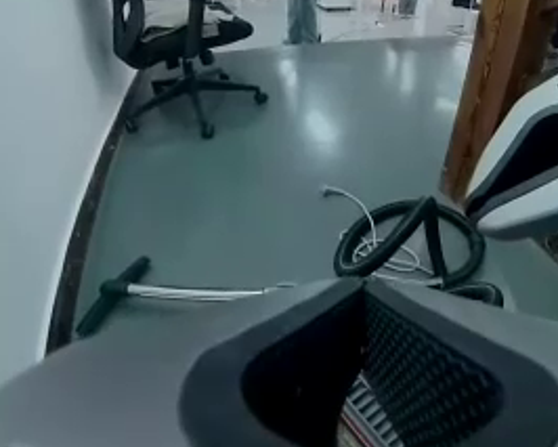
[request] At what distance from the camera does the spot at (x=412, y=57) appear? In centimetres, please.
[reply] 202.4 cm
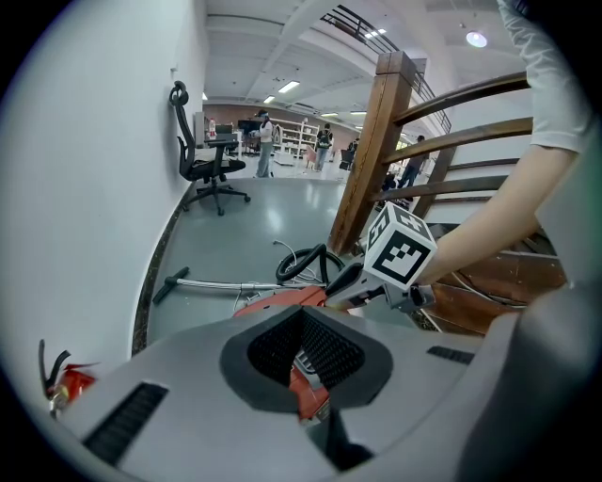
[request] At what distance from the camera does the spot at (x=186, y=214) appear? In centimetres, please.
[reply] 114.5 cm
